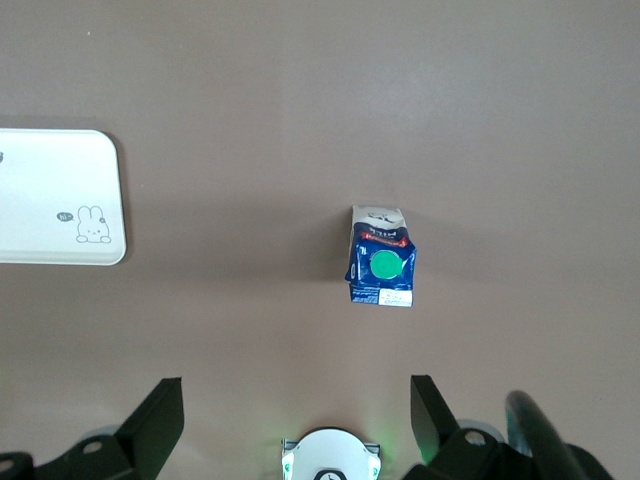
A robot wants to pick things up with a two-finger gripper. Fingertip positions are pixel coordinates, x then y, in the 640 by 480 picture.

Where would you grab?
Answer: [[343, 259], [418, 269]]

